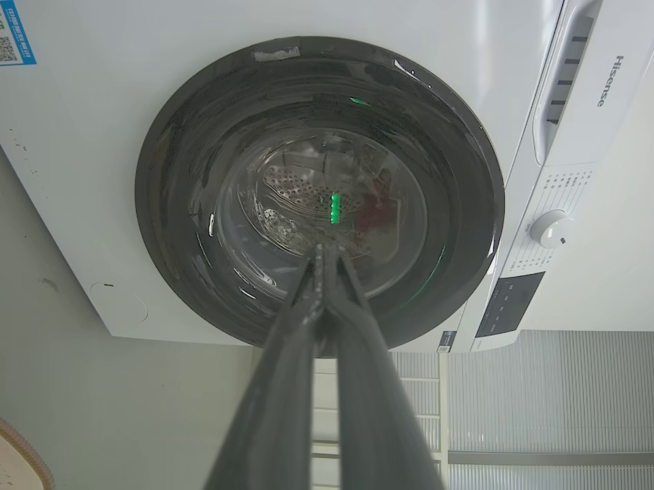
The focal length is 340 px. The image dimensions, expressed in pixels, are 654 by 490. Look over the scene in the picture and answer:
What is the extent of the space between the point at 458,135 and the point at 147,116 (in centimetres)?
38.9

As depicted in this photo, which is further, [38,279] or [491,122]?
[38,279]

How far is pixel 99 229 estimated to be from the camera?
21.51 inches

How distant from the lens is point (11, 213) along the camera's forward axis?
52.5 centimetres

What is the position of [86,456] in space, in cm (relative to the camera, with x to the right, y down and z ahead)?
(-50.5, 44.6, 68.6)

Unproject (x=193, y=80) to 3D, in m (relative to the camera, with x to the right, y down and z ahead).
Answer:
(-0.150, -0.184, 0.363)

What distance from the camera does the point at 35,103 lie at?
425mm

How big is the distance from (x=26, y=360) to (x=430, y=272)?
0.691m

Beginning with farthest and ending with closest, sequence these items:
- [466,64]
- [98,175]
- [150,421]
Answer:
1. [150,421]
2. [98,175]
3. [466,64]

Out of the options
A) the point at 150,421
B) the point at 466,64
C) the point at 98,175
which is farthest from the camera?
the point at 150,421

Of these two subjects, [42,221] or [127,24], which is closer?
[127,24]

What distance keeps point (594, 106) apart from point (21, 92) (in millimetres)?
734

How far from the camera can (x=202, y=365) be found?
49.48 inches

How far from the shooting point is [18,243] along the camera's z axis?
0.538 metres

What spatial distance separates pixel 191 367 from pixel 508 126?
117.8 centimetres

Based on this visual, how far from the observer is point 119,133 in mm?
439

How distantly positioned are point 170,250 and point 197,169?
0.141 m

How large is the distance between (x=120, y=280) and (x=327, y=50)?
54.4 centimetres

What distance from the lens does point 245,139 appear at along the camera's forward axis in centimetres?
41.9

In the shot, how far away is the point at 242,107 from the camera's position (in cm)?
38.2

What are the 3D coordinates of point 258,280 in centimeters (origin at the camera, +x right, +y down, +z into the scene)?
(-11.7, 6.0, 57.2)

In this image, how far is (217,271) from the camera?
533mm

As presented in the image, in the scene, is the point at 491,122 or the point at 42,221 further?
the point at 42,221
